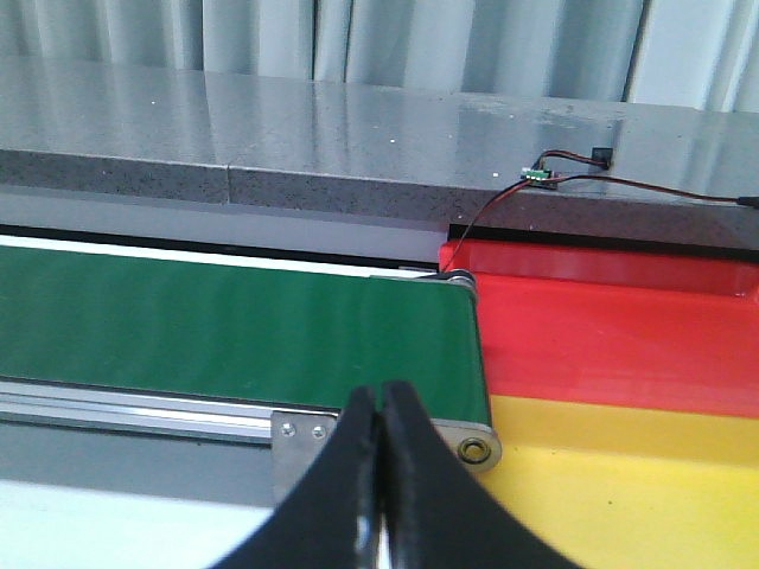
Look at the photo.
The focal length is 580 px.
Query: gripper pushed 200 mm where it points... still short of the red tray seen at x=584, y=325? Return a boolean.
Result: True
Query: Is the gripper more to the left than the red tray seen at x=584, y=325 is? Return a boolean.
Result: True
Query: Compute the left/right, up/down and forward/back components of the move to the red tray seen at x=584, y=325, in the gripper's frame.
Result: 176 mm right, 154 mm down, 367 mm forward
